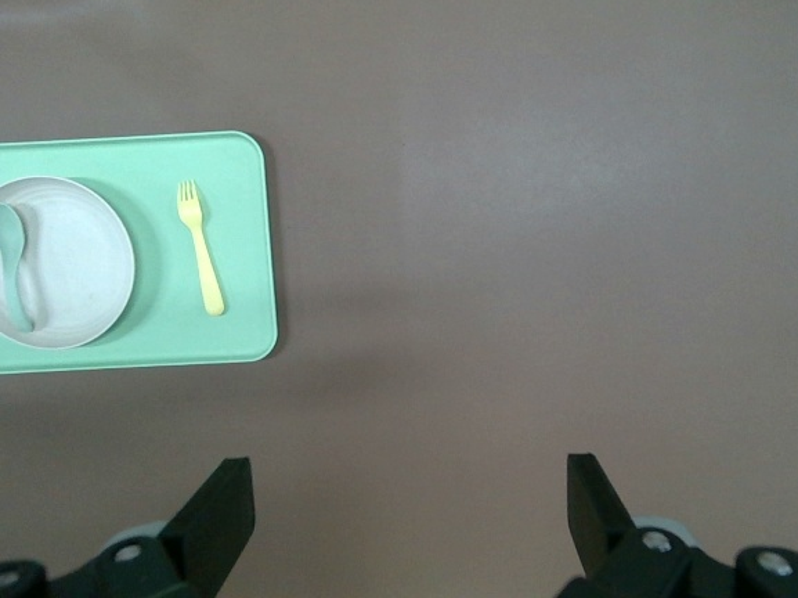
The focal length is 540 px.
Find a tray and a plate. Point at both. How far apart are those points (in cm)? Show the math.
Tray: pixel (255, 337), depth: about 62.6 cm
Plate: pixel (76, 260), depth: about 61.8 cm
Difference in the image plane: about 22.5 cm
Depth difference = 62.6 - 61.8 = 0.8 cm
Total distance = sqrt(difference in the image plane^2 + depth difference^2) = sqrt(22.5^2 + 0.8^2) = 22.5 cm
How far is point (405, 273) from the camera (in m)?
0.622
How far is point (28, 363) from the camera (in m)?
0.631
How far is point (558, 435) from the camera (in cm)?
63.7
